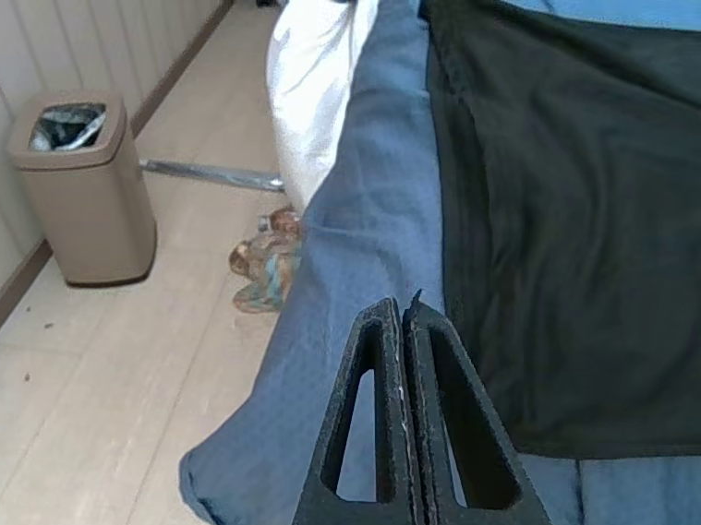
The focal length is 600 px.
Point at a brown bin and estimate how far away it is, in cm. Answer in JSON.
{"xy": [85, 185], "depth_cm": 107.9}
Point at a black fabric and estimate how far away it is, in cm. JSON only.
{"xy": [693, 270], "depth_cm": 37.4}
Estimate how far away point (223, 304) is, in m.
1.24
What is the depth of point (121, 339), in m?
1.18
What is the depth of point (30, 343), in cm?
116.6
